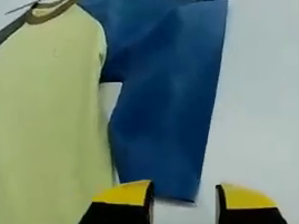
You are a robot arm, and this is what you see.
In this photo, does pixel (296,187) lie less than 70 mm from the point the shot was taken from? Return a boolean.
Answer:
False
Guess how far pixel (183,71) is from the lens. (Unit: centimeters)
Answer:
19.0
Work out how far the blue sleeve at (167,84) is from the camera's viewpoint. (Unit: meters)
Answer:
0.187
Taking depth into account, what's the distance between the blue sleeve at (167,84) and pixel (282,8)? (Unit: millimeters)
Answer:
166
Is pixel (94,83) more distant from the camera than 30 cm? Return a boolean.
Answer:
False
